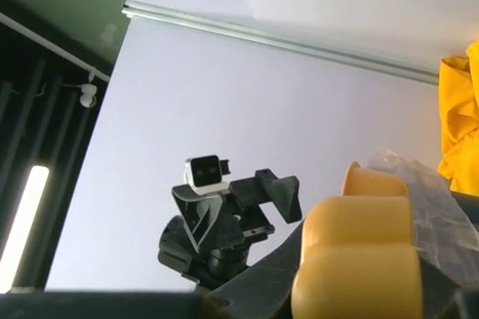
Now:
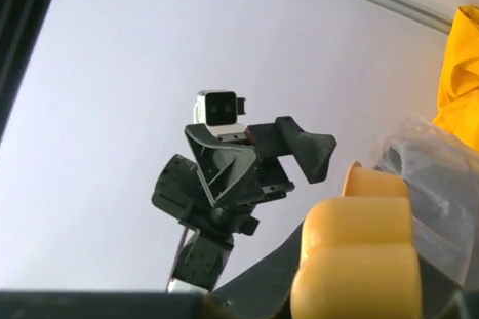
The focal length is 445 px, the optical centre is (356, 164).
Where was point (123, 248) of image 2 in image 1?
out of view
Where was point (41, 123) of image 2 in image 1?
[93, 214]
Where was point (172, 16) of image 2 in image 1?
[197, 108]
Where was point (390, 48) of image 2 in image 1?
[390, 107]
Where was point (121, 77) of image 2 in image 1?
[157, 165]
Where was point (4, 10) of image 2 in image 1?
[78, 133]
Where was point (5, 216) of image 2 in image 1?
hidden
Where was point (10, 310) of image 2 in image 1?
on the gripper
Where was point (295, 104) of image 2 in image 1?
[310, 169]
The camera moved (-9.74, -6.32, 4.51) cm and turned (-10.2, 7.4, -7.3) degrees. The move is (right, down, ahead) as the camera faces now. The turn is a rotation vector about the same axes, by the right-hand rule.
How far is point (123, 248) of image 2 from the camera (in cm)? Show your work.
Match in image 1: out of view, so can't triangulate
Estimated depth ≈ 92.5 cm
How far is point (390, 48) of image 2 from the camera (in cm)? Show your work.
Match in image 1: (390, 107)
Lens distortion: small
Corrected for the turn = (390, 107) rotated by (10.2, -7.4, 7.3) degrees = (345, 25)
Shift in x = 345 − 390 = -45 px
Pixels from centre = 345 − 356 = -11 px
Depth = (focal length × move right − pixels from centre × move ahead) / shift = (445 × (-9.74) − (-11) × 4.51) / (-45) = (-4334.3 − (-49.61)) / (-45) = -4284.69 / (-45) = 95.2 cm
